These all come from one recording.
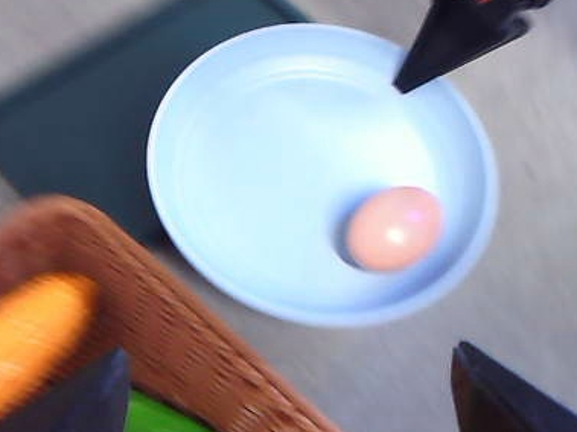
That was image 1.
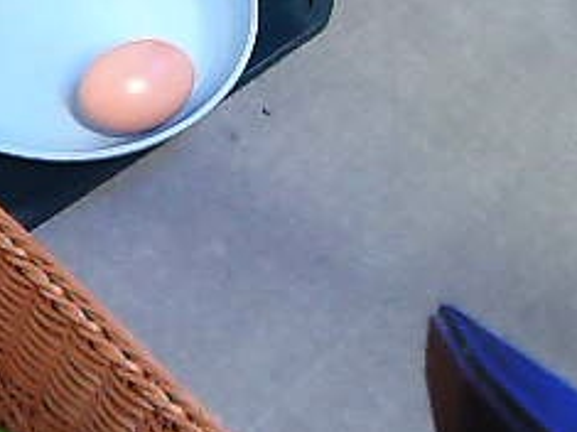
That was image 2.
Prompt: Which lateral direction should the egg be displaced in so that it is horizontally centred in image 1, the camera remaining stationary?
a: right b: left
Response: b

